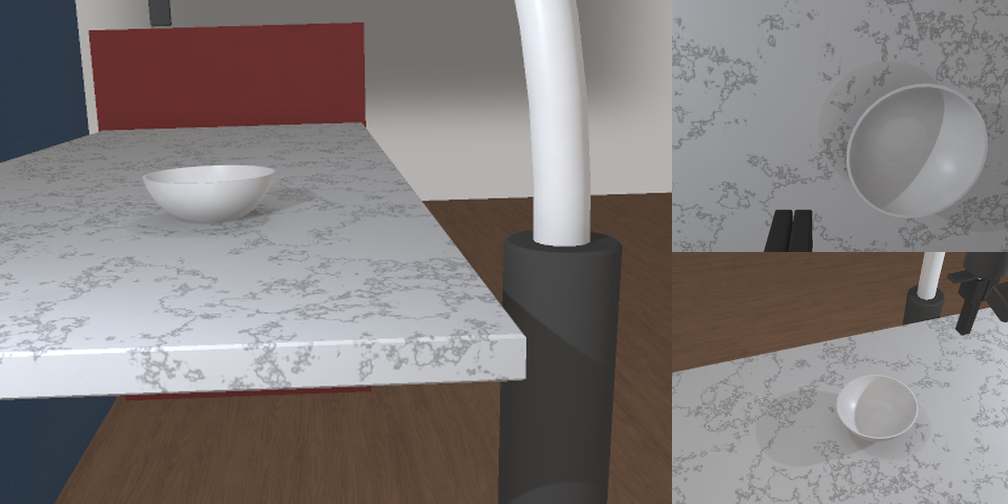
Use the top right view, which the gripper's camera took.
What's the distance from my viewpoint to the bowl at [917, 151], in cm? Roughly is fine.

32cm

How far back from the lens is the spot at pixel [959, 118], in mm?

286mm

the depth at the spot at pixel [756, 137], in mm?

294mm

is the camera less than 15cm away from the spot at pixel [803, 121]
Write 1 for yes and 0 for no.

0

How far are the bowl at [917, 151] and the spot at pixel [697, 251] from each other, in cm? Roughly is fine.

30cm

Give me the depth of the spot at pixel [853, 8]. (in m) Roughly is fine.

0.27m

